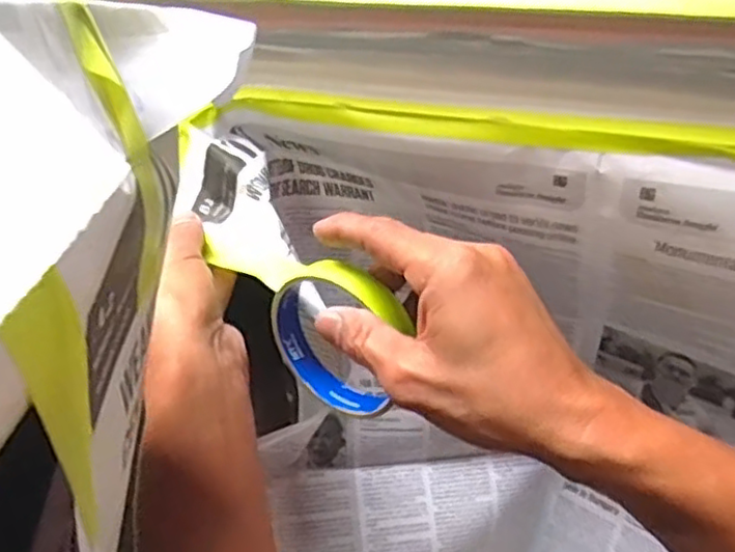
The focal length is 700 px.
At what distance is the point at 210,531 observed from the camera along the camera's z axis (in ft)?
0.926

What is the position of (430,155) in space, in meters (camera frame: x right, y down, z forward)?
(0.035, -0.067, 0.390)

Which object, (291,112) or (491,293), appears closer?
(491,293)

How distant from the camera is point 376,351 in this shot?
0.308 meters

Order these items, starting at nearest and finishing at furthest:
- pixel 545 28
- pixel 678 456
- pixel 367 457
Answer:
pixel 678 456
pixel 545 28
pixel 367 457

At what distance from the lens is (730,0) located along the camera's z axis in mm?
303

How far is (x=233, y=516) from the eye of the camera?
0.952ft

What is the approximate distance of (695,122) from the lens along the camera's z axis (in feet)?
1.121

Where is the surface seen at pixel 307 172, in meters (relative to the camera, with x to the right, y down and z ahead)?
(-0.040, -0.068, 0.462)

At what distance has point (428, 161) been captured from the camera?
395mm

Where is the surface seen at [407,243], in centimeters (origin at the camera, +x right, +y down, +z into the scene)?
(1.8, -1.4, 30.3)

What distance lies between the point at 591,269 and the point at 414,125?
0.133 metres

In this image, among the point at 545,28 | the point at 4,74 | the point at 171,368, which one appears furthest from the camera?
the point at 545,28

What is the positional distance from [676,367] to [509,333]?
0.218m

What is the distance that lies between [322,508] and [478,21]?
1.146ft

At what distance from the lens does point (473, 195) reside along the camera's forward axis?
1.304ft

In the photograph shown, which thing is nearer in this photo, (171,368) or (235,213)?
(171,368)

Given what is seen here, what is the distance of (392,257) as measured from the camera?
0.305 metres

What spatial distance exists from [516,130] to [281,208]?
0.174m

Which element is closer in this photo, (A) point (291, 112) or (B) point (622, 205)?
(B) point (622, 205)

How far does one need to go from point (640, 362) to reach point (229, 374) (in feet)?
0.918

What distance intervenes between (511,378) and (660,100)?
0.168 m

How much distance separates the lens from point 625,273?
0.392 m
